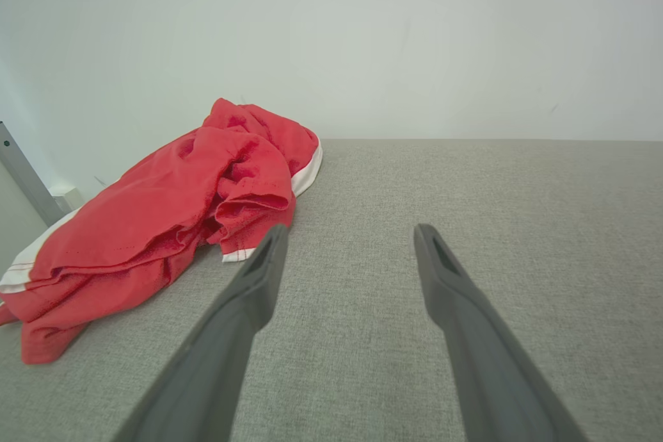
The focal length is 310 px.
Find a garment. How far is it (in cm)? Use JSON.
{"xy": [161, 230], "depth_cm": 22.6}
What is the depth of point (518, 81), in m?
0.533
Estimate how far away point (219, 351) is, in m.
0.065
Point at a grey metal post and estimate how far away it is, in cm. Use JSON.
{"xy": [8, 153], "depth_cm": 68.5}
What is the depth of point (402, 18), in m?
0.509
